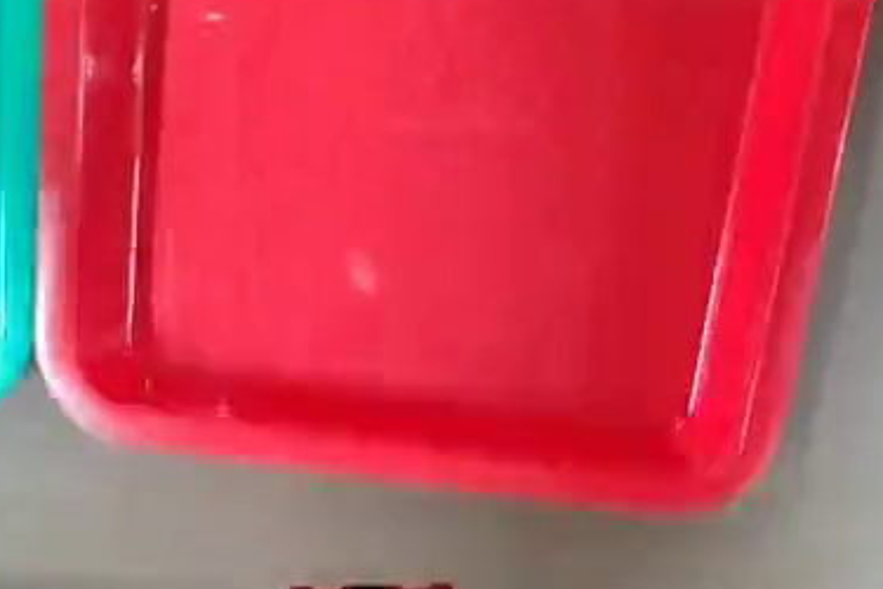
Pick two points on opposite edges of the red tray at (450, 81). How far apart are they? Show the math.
Physical size ≈ 26.2 cm
Edge pixels: (46, 120), (839, 144)
Apparent size = √((839 - 46)² + (144 - 120)²) = 793 px
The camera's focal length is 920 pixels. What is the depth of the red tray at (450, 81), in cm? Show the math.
Distance = focal length × physical size / apparent size = 920 × 26.2 / 793 = 30.4 cm
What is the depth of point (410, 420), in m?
0.334
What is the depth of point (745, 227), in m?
0.316
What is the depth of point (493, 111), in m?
0.323
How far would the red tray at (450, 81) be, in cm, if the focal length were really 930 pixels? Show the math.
Distance = focal length × physical size / apparent size = 930 × 26.2 / 793 = 30.7 cm
